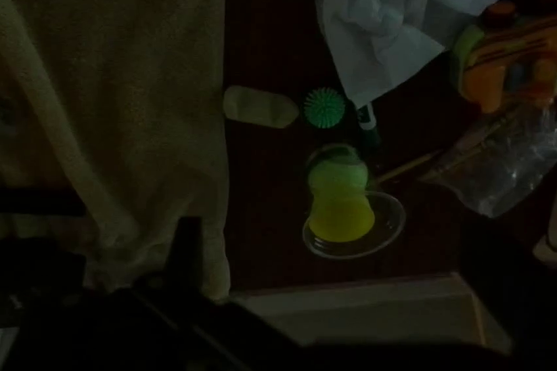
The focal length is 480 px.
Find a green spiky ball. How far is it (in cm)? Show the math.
Location: (325, 108)
Edge pixels: (303, 106), (345, 110)
Span in the image = sqrt((345 - 303)^2 + (110 - 106)^2) = 42 px
Physical span: about 3.9 cm
Depth = focal length * physical span / span in the image = 480 * 3.9 / 42 = 44.6 cm
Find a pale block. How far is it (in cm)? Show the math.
Location: (260, 106)
Edge pixels: (222, 100), (299, 114)
Span in the image = sqrt((299 - 222)^2 + (114 - 100)^2) = 78 px
Physical span: about 7.5 cm
Depth = focal length * physical span / span in the image = 480 * 7.5 / 78 = 46.2 cm
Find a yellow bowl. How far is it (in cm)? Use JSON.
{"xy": [342, 218], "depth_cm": 45.2}
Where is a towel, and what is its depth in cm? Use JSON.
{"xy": [135, 94], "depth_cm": 43.3}
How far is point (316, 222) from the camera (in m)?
0.461
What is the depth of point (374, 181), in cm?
56.1
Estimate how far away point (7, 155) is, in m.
0.464
